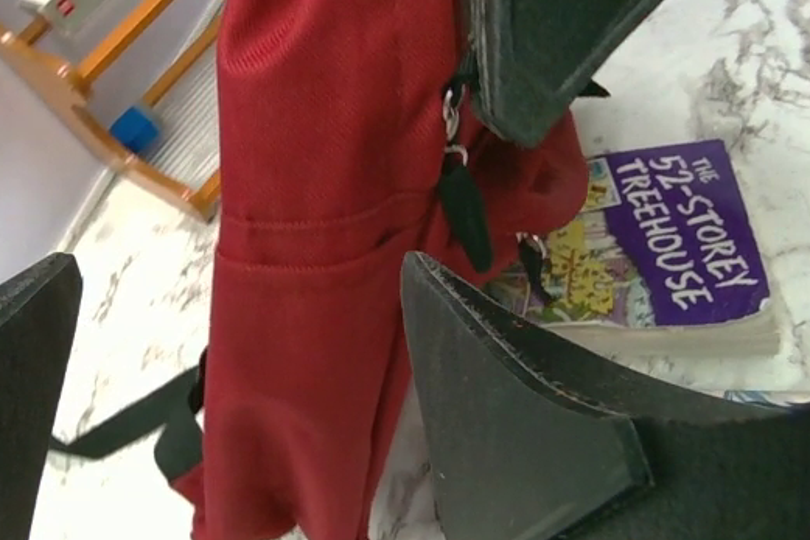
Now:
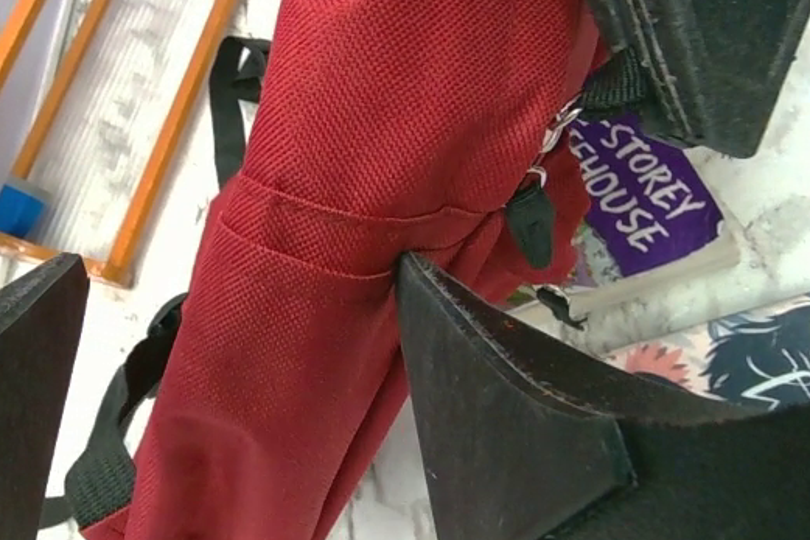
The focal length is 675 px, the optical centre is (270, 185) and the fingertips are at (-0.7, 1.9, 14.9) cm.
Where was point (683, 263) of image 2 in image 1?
[718, 331]
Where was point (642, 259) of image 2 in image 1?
[680, 314]
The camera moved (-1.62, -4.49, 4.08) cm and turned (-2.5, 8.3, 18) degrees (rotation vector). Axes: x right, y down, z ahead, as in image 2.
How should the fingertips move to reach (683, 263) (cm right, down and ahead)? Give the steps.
In image 1: (718, 331)
Lens distortion: small
Corrected for the turn = (718, 331) rotated by (2.5, -8.3, -18) degrees = (605, 172)
Shift in y = 172 - 263 = -91 px
Pixels from centre = 172 - 185 = -13 px
Depth = (focal length · move down - pixels from centre · move ahead) / shift = (675 · (-4.49) - (-13) · 4.08) / (-91) = (-3030.75 - (-53.04)) / (-91) = -2977.71 / (-91) = 32.7 cm
Right of the camera ≈ 20.2 cm
Down from the camera ≈ 3.8 cm
From the fingertips = (right, down, depth) - fingertips = (20.2, 3.8, 32.7) - (-0.7, 1.9, 14.9) = (20.9, 1.9, 17.8) cm
Is that point where the fingertips would close? no
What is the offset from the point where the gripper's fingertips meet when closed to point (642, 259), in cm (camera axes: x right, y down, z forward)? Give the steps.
In image 1: (680, 314)
Lens distortion: small
Corrected for the turn = (680, 314) rotated by (2.5, -8.3, -18) degrees = (570, 168)
Shift in y = 168 - 259 = -91 px
Pixels from centre = 168 - 185 = -17 px
Depth = (focal length · move down - pixels from centre · move ahead) / shift = (675 · (-4.49) - (-17) · 4.08) / (-91) = (-3030.75 - (-69.36)) / (-91) = -2961.39 / (-91) = 32.5 cm
Right of the camera ≈ 18.1 cm
Down from the camera ≈ 3.6 cm
From the fingertips = (right, down, depth) - fingertips = (18.1, 3.6, 32.5) - (-0.7, 1.9, 14.9) = (18.8, 1.7, 17.6) cm
Is that point where the fingertips would close? no
